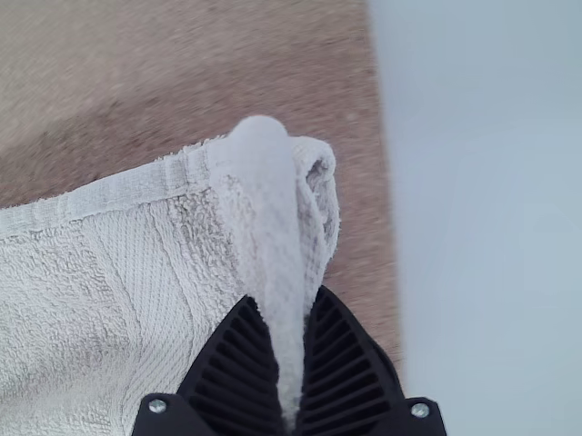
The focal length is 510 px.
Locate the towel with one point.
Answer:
(119, 300)

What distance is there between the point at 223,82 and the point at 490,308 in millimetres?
108

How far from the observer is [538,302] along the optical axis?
0.14 m

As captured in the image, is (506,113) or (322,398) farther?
(506,113)

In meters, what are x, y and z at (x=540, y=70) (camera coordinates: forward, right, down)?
(0.141, 0.081, -0.053)

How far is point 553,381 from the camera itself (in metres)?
0.14

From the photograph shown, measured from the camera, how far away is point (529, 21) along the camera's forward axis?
0.465 ft

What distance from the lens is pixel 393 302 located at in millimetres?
143

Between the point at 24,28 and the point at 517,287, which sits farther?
the point at 24,28

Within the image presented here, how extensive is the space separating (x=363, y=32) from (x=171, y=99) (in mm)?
65

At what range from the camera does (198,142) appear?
0.495 feet

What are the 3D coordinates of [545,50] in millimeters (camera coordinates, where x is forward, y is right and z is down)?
(141, 85, -61)

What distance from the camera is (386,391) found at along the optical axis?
0.10 m

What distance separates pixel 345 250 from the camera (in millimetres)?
145

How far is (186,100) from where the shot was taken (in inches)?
5.98

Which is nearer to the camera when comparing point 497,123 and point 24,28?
point 497,123

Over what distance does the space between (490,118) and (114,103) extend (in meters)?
0.12
